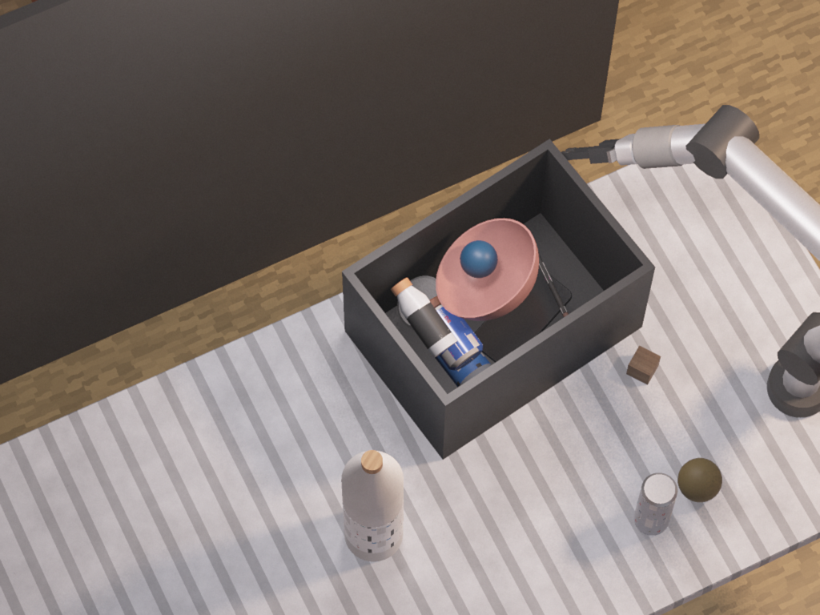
**Question:** What's the range from the camera to the ball at 700,480?
**Answer:** 3.8 metres

**Question:** please estimate depth for the point at 594,172
**Answer:** 4.8 metres

**Question:** In this photo, does the point at 366,359 lie less than 6 metres from the point the shot was taken from?
**Answer:** yes

**Question:** From where this photo was taken, how far away is the point at 207,559?
**Answer:** 3.8 metres

**Question:** What's the z-distance of the bottle at 372,505 from the camera?
**Answer:** 3.6 metres

**Question:** Please estimate how far the cube at 643,365 lies from the bottle at 372,505.
**Answer:** 0.5 metres

**Question:** So how far away from us is the cube at 643,365 in this picture?
**Answer:** 3.9 metres

